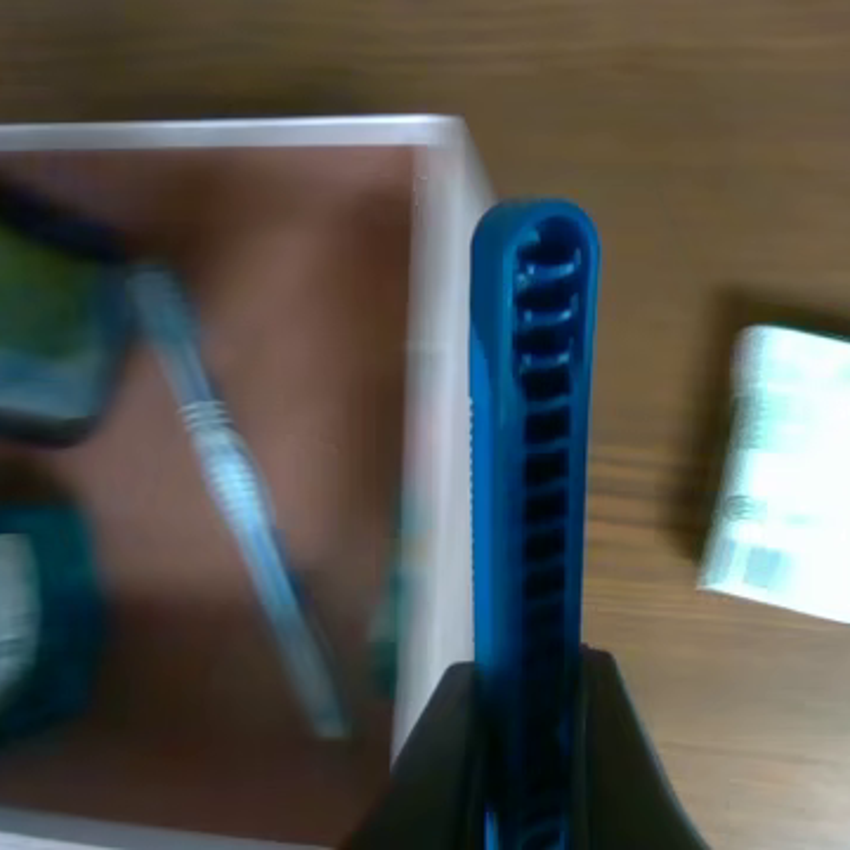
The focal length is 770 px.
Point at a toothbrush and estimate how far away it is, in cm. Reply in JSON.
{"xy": [164, 315], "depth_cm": 29.6}
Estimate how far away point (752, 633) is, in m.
0.261
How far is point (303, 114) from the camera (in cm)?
29.9
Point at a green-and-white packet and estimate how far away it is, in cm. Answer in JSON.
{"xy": [841, 402], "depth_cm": 23.2}
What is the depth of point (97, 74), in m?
0.314
